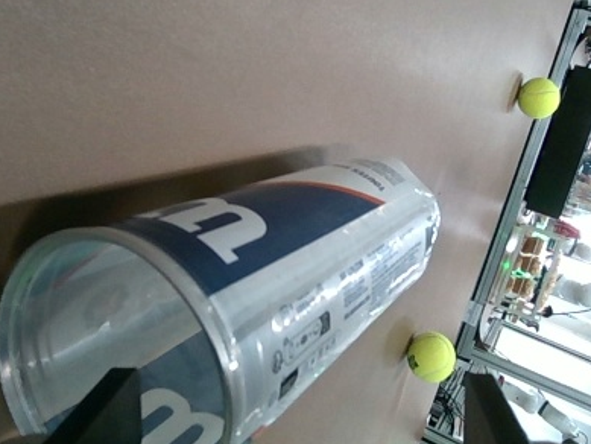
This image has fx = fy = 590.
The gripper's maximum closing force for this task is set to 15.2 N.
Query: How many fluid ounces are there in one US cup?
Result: 8 fluid ounces
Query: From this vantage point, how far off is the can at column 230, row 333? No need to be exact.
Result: about 6 inches
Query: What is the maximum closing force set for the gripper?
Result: 15.2 N
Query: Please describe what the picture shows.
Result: An open, transparent cylindrical container with a blue and white label lies on its side on a plain brownish surface, with two yellow-green tennis balls nearby and a cluttered workspace in the background.
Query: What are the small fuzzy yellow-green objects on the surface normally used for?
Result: Playing tennis
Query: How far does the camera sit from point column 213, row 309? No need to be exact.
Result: about 5 inches
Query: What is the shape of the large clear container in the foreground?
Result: Cylindrical
